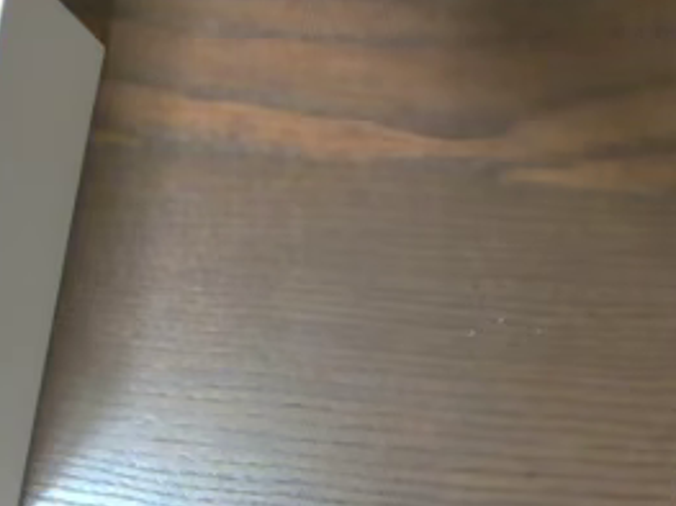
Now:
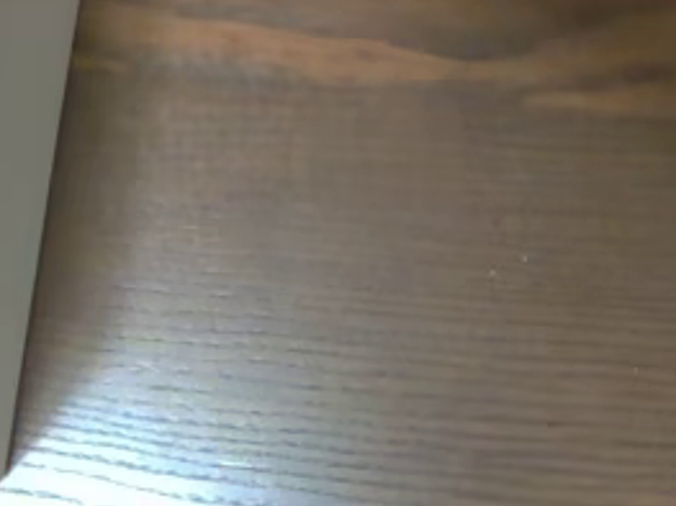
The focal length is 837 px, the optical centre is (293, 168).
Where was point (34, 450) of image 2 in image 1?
[43, 500]
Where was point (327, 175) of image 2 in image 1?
[321, 242]
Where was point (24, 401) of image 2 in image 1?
[36, 453]
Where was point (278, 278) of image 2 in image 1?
[275, 337]
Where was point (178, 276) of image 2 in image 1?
[183, 334]
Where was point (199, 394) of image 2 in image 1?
[200, 446]
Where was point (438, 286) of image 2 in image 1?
[422, 345]
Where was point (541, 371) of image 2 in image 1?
[518, 425]
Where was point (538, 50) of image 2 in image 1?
[511, 130]
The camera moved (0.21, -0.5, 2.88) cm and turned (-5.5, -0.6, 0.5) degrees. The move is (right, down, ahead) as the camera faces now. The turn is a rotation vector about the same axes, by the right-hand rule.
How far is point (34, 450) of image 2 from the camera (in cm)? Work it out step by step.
In image 1: (43, 500)
Lens distortion: small
Without the rotation = (43, 500) rotated by (5.5, 0.6, -0.5) degrees = (63, 411)
Disparity in y = 411 − 450 = -39 px
Pixels from centre = 411 − 168 = 243 px
Depth = (focal length × move down − pixels from centre × move ahead) / disparity = (837 × (-0.5) − 243 × 2.88) / (-39) = (-418.5 − 699.84) / (-39) = -1118.34 / (-39) = 28.7 cm
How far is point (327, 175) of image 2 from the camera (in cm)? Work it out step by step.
In image 1: (321, 242)
Lens distortion: small
Without the rotation = (321, 242) rotated by (5.5, 0.6, -0.5) degrees = (330, 161)
Disparity in y = 161 − 175 = -14 px
Pixels from centre = 161 − 168 = -7 px
Depth = (focal length × move down − pixels from centre × move ahead) / disparity = (837 × (-0.5) − (-7) × 2.88) / (-14) = (-418.5 − (-20.16)) / (-14) = -398.34 / (-14) = 28.5 cm
